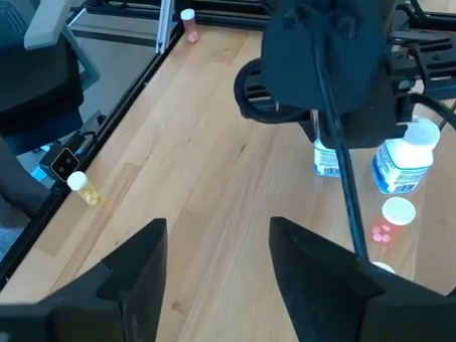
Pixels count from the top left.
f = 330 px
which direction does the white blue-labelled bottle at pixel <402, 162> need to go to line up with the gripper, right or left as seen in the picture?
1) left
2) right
1
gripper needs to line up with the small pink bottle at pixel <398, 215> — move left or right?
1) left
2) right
2
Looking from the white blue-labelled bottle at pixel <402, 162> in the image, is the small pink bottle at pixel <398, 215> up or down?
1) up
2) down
2
